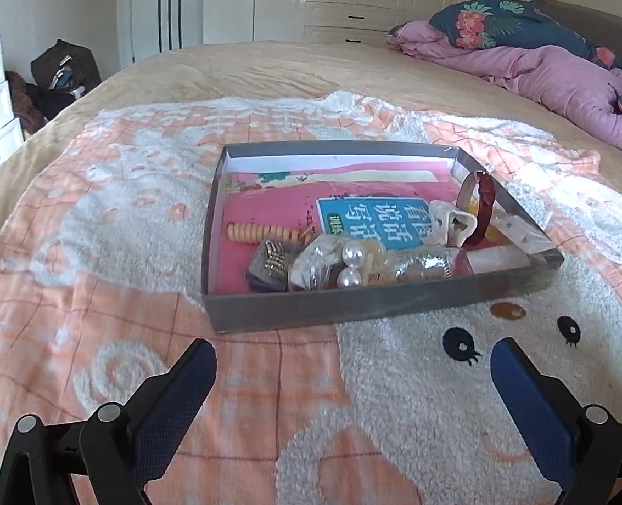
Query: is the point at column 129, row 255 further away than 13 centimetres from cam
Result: Yep.
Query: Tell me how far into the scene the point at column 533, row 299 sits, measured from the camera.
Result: Approx. 25.7 centimetres.
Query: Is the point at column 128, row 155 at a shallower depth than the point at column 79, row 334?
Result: Nope.
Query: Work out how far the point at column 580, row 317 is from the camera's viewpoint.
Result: Approx. 23.2 centimetres.
